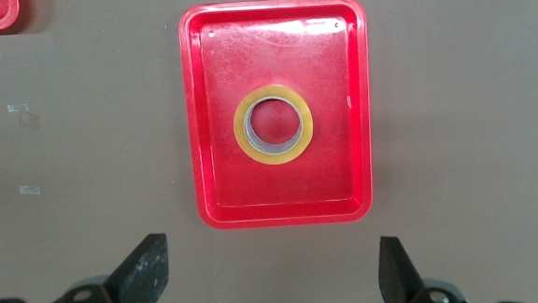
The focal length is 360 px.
Do we move right or left to line up with the tape @ (262, 151)?
A: right
B: left
B
Does the TCP fall short of the tape @ (262, 151) after 820 mm along its heading?
A: Yes
B: No
B
